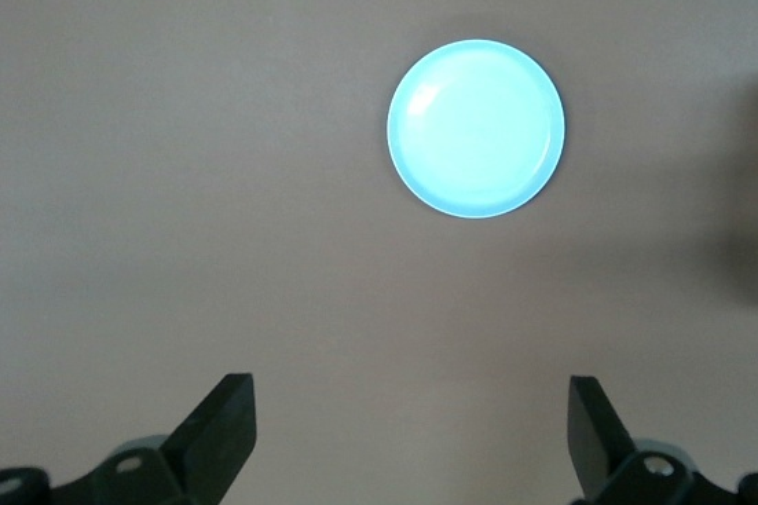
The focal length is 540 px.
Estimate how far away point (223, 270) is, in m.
0.623
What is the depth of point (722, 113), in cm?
55.3
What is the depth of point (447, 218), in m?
0.593
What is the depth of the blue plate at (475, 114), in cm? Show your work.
True size ≈ 18.5 cm
Opposite edges: (475, 40), (475, 218)
Size in pixels = 218 - 40 = 178 px
Distance from the camera = focal length · true size / size in pixels = 540 · 18.5 / 178 = 56.1 cm
